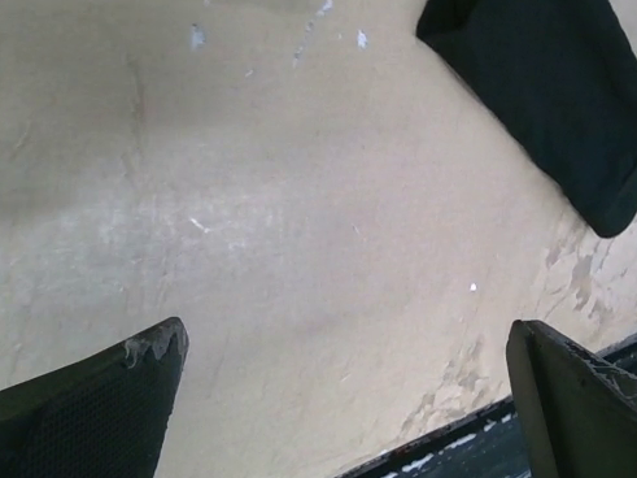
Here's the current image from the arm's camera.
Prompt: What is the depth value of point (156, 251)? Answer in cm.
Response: approx. 21.5cm

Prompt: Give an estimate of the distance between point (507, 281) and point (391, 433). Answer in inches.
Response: approx. 4.7in

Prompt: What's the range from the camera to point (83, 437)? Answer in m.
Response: approx. 0.103m

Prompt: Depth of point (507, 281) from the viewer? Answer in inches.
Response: approx. 13.6in

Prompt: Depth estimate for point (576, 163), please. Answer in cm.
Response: approx. 32.2cm

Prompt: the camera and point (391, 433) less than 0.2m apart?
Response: no

